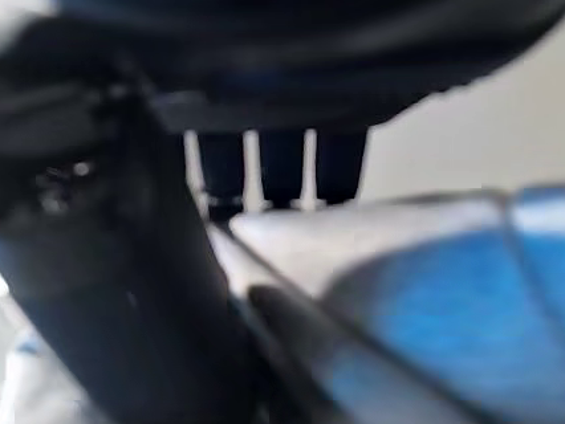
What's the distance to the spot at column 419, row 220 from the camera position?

around 9.6cm

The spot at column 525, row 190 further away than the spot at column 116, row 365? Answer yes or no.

yes

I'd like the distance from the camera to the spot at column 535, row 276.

around 8.2cm

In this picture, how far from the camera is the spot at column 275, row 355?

around 8.3cm

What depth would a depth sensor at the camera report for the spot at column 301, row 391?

around 7.9cm

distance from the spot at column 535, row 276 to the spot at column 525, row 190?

around 2.3cm

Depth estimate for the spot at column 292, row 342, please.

around 8.3cm

